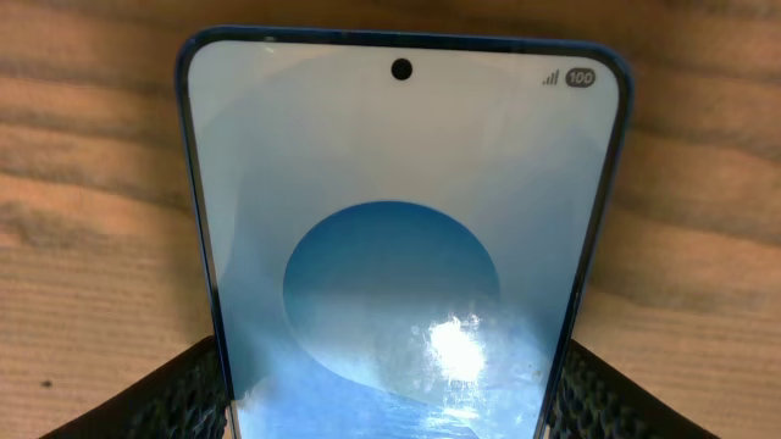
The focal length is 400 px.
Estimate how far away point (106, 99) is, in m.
0.075
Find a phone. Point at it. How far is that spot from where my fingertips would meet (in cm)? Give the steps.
Where the fingertips would meet: pixel (389, 360), depth ≈ 9.5 cm
Phone: pixel (403, 154), depth ≈ 7.2 cm
Ahead = object depth − fingertip depth = 7.2 − 9.5 = -2.3 cm
Right of the fingertips ≈ 0.3 cm
Down from the fingertips ≈ -4.6 cm
Straight-line distance = √(ahead² + right² + down²) = √((-2.3)² + 0.3² + (-4.6)²) = 5.2 cm
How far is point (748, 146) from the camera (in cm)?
7.6
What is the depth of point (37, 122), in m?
0.076
